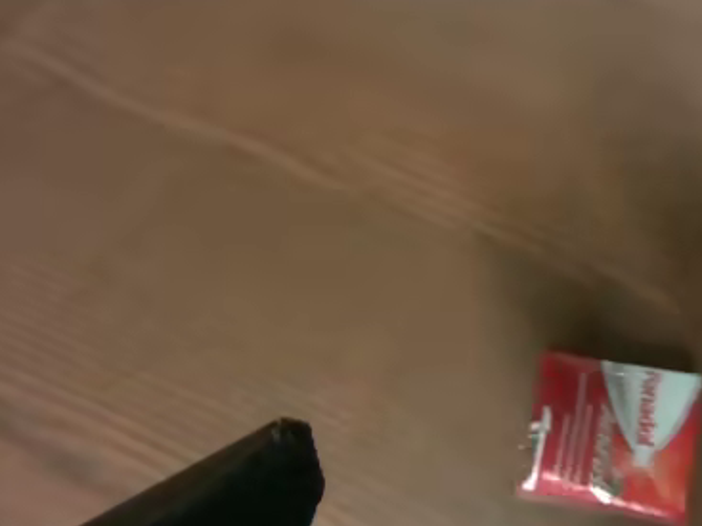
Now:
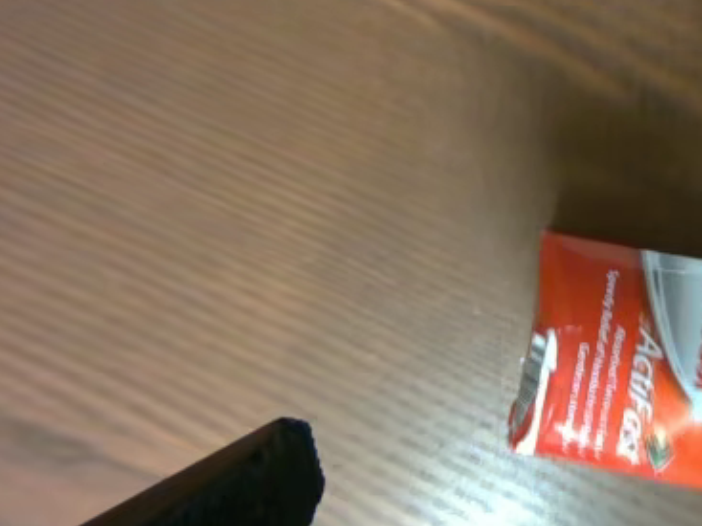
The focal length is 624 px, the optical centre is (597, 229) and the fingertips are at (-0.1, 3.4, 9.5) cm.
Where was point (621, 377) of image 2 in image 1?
[590, 436]
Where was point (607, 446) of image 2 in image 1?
[582, 482]
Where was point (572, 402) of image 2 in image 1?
[560, 453]
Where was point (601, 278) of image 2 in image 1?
[577, 376]
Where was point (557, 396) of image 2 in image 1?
[550, 449]
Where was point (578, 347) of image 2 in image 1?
[563, 417]
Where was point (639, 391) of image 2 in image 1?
[602, 444]
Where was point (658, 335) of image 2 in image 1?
[613, 410]
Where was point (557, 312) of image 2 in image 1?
[550, 395]
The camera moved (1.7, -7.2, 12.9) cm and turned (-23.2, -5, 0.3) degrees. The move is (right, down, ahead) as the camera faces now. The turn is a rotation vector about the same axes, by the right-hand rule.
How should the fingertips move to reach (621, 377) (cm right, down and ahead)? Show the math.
Same point in image 1: (590, 436)
Lens distortion: small
Corrected for the turn = (590, 436) rotated by (23.2, 5, -0.3) degrees = (645, 176)
Disparity in y = 176 - 377 = -201 px
Pixels from centre = 176 - 229 = -53 px
Depth = (focal length * move down - pixels from centre * move ahead) / disparity = (624 * (-7.2) - (-53) * 12.9) / (-201) = (-4492.8 - (-683.7)) / (-201) = -3809.1 / (-201) = 19.0 cm
Right of the camera = (x - centre x) * depth / focal length = (621 - 597) * 19.0 / 624 = 0.7 cm
Down from the camera = (y - centre y) * depth / focal length = (377 - 229) * 19.0 / 624 = 4.5 cm
Offset = (right, down, depth) - fingertips = (0.7, 4.5, 19.0) - (-0.1, 3.4, 9.5) = (0.8, 1.1, 9.5) cm
Is that point where the fingertips would close? no
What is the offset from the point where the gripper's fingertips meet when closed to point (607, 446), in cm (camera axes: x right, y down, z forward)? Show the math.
Same point in image 1: (582, 482)
Lens distortion: small
Corrected for the turn = (582, 482) rotated by (23.2, 5, -0.3) degrees = (637, 217)
Disparity in y = 217 - 446 = -229 px
Pixels from centre = 217 - 229 = -12 px
Depth = (focal length * move down - pixels from centre * move ahead) / disparity = (624 * (-7.2) - (-12) * 12.9) / (-229) = (-4492.8 - (-154.8)) / (-229) = -4338 / (-229) = 18.9 cm
Right of the camera = (x - centre x) * depth / focal length = (607 - 597) * 18.9 / 624 = 0.3 cm
Down from the camera = (y - centre y) * depth / focal length = (446 - 229) * 18.9 / 624 = 6.6 cm
Offset = (right, down, depth) - fingertips = (0.3, 6.6, 18.9) - (-0.1, 3.4, 9.5) = (0.4, 3.2, 9.4) cm
Is that point where the fingertips would close? no
